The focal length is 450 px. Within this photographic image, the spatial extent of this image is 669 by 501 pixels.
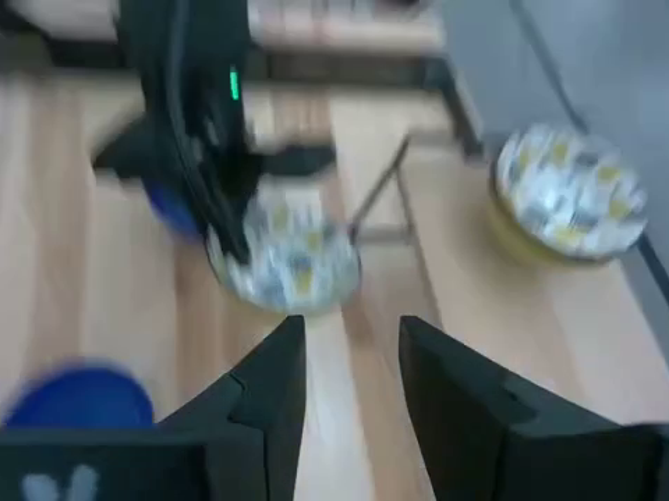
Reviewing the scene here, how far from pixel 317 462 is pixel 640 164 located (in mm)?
2446

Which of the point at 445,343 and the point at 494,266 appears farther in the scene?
the point at 494,266

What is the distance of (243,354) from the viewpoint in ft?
1.46

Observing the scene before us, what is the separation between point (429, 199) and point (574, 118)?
225.9cm

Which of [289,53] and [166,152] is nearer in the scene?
[166,152]

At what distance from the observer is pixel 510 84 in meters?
2.27

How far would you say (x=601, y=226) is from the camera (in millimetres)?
375

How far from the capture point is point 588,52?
8.521ft

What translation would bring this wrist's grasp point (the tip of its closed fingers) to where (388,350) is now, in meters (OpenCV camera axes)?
(0.052, 0.088, 0.379)

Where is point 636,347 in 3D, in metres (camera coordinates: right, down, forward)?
(0.252, 0.081, 0.389)

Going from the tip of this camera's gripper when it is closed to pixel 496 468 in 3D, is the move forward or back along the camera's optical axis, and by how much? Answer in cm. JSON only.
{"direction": "back", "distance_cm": 4.7}

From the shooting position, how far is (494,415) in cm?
6.3

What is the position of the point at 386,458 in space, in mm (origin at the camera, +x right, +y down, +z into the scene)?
(50, 201, 436)

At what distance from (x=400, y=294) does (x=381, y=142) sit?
222mm

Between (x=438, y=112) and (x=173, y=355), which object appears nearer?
(x=173, y=355)

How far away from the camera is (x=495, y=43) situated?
2.40 meters

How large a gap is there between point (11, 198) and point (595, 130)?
2512 mm

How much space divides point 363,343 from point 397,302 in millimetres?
66

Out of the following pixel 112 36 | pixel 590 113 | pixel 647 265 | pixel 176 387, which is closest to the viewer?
pixel 176 387

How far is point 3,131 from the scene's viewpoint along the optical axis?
486mm

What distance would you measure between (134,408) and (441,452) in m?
0.39

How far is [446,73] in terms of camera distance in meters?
0.70

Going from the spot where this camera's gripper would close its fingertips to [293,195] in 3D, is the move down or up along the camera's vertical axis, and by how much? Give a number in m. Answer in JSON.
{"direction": "up", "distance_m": 0.086}

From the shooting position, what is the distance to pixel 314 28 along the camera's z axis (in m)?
0.69

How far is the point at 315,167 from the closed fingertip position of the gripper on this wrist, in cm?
20.1

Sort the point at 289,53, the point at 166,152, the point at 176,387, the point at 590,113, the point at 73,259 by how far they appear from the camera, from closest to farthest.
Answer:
the point at 166,152
the point at 176,387
the point at 73,259
the point at 289,53
the point at 590,113

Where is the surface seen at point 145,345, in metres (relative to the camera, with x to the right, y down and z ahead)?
(-0.182, 0.092, 0.425)
